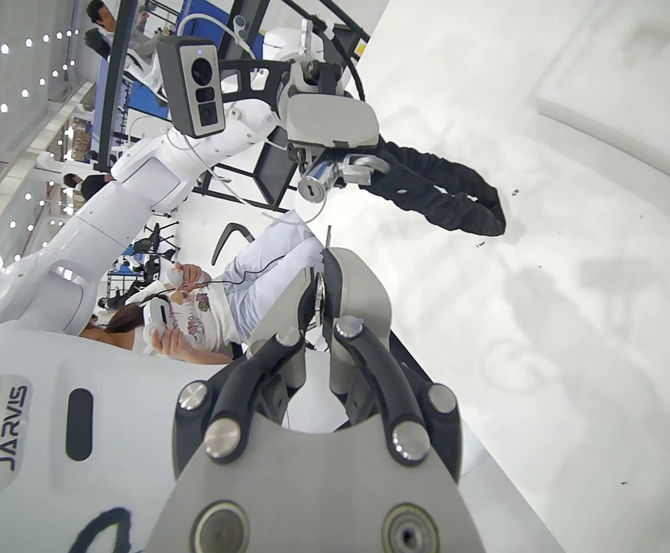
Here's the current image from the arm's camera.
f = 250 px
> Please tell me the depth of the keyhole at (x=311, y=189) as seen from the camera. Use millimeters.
approximately 153 millimeters
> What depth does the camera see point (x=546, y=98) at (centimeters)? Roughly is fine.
approximately 28 centimeters
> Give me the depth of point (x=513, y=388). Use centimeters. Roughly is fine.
approximately 32 centimeters
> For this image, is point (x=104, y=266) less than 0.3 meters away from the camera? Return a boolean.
false
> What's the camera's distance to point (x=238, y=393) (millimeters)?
approximately 67 millimeters
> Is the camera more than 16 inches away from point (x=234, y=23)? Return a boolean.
true
